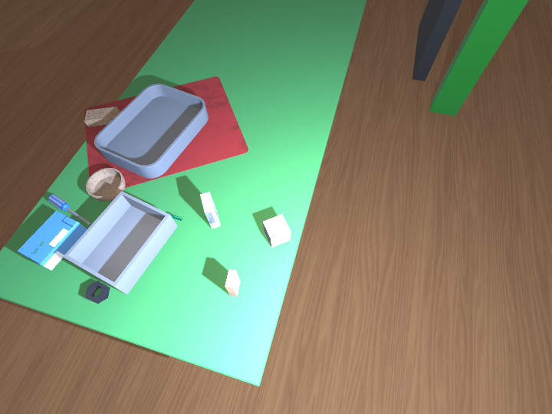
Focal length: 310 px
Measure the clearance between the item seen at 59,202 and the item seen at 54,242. 0.7 centimeters
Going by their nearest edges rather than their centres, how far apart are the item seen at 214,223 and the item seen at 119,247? 6.4 centimeters
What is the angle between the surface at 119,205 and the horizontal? 90 deg
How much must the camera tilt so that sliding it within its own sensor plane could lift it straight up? 60 deg
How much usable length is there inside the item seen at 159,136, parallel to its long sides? 22.2 centimeters
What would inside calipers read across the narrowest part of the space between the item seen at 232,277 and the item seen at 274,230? 8.6 centimeters
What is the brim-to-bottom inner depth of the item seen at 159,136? 3.5 centimeters
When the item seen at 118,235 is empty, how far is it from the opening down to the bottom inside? 4.3 centimeters
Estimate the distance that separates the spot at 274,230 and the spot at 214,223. 12.3 centimeters
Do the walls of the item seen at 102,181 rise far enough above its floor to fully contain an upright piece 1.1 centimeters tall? yes
